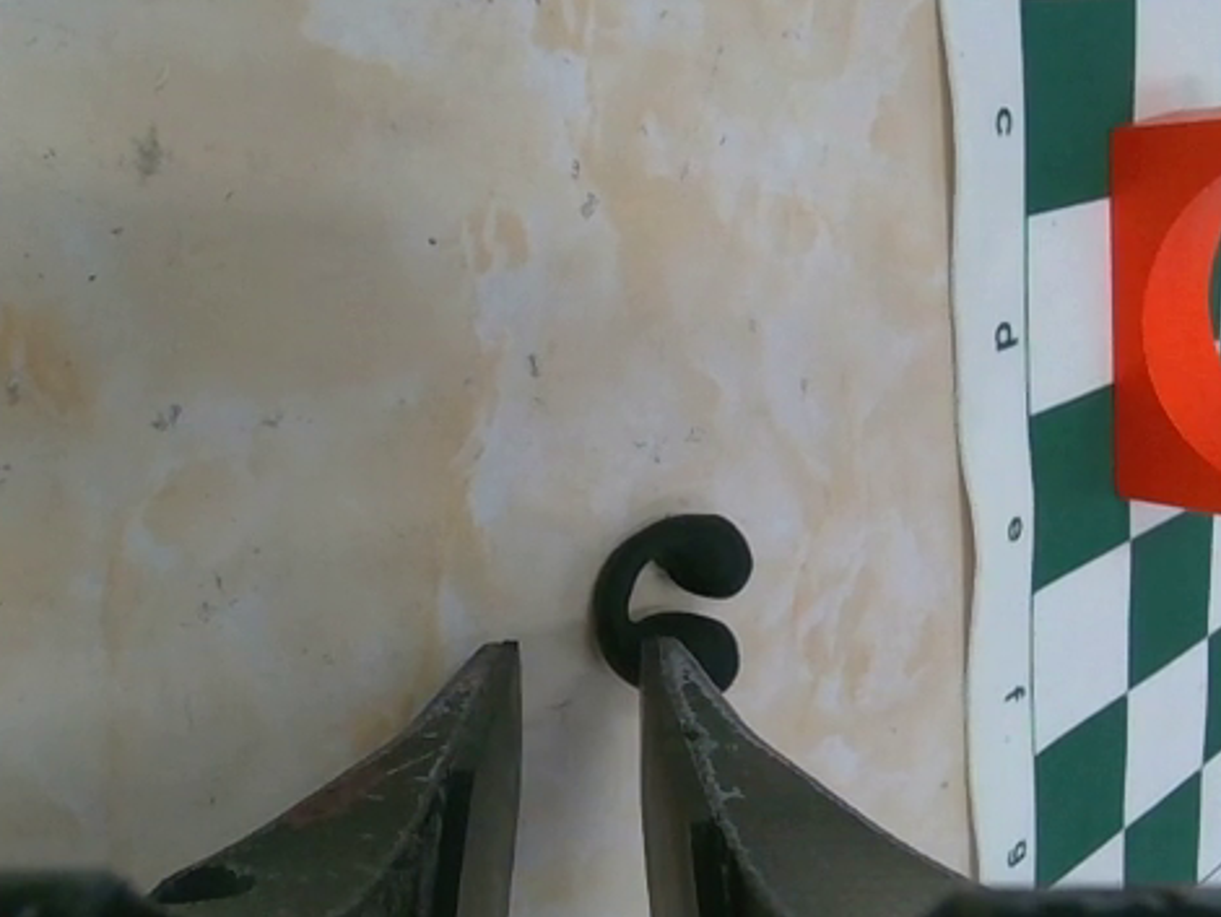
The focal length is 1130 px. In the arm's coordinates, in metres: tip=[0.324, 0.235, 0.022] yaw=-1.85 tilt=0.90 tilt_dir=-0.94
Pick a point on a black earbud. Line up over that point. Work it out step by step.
Black earbud: pixel (692, 544)
Going straight down, the gripper lands at: (538, 652)
Offset right in the picture ≈ 0.026 m
Offset up in the picture ≈ 0.013 m
Picture right, in the arm's axes = (cos(yaw), sin(yaw)) = (cos(-1.85), sin(-1.85)) = (-0.276, -0.961)
Picture up, in the arm's axes = (-sin(yaw), cos(yaw)) = (0.961, -0.276)
Move = offset right × picture right + offset up × picture up = 0.026 × (-0.276, -0.961) + 0.013 × (0.961, -0.276) = (0.005, -0.029) m
New position = tip + move = (0.324, 0.235) + (0.005, -0.029) = (0.329, 0.206) m
Distance to move = √(0.005² + (-0.029)²) = 0.029 m
Already lined up (within 0.02 m)? 0.029 ≥ 0.02, so no
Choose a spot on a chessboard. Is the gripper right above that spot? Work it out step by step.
Chessboard: pixel (1175, 739)
Going straight down, the gripper lands at: (538, 652)
Offset right in the picture ≈ 0.186 m
Offset up in the picture ≈ -0.058 m
Picture right, in the arm's axes = (cos(yaw), sin(yaw)) = (cos(-1.85), sin(-1.85)) = (-0.276, -0.961)
Picture up, in the arm's axes = (-sin(yaw), cos(yaw)) = (0.961, -0.276)
Move = offset right × picture right + offset up × picture up = 0.186 × (-0.276, -0.961) + (-0.058) × (0.961, -0.276) = (-0.107, -0.163) m
New position = tip + move = (0.324, 0.235) + (-0.107, -0.163) = (0.217, 0.072) m
Distance to move = √((-0.107)² + (-0.163)²) = 0.195 m
Lined up (within 0.02 m)? 0.195 ≥ 0.02, so no
